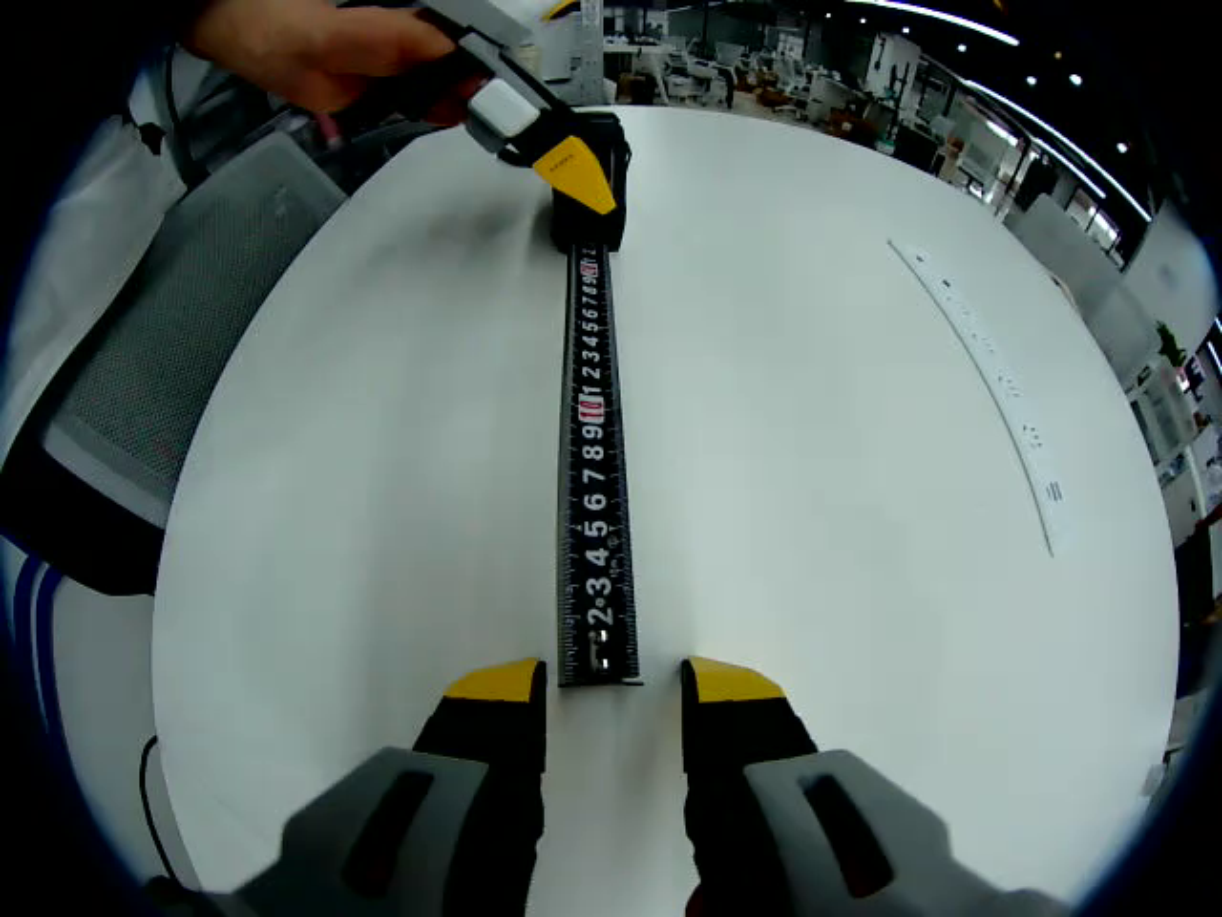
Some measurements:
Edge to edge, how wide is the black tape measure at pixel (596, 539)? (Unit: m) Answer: 0.024 m
